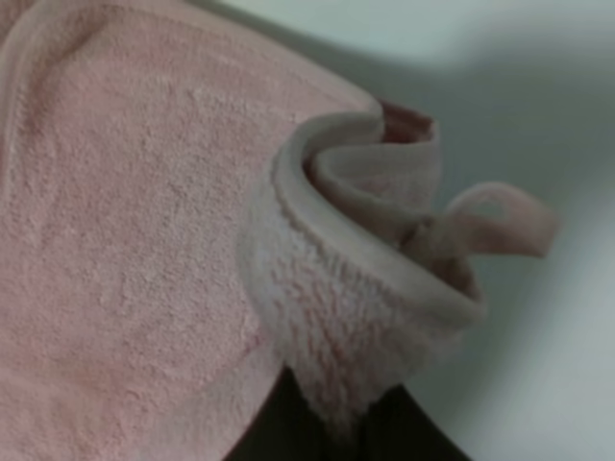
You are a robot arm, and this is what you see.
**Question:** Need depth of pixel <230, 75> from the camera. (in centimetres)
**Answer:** about 21.8 centimeters

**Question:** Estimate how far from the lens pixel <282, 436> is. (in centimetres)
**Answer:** about 8.1 centimeters

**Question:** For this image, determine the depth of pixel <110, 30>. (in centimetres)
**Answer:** about 21.4 centimeters

